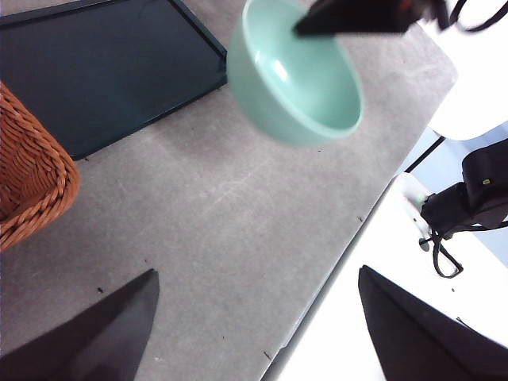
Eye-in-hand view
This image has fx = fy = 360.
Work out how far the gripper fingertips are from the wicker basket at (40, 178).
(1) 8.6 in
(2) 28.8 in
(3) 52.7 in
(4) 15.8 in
1
